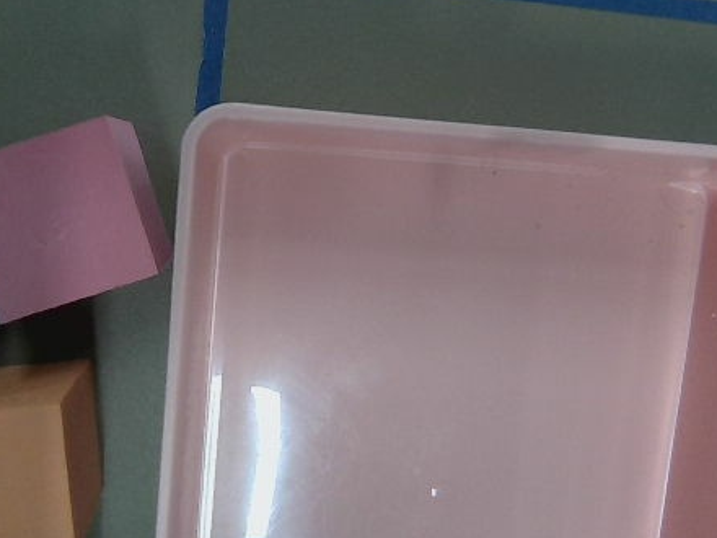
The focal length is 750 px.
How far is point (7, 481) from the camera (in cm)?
27.7
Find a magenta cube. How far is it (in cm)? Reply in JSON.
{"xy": [61, 214], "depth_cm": 26.4}
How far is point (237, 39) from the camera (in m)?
0.32
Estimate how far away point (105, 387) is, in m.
0.33
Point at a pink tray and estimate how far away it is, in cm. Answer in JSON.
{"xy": [492, 382], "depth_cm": 34.4}
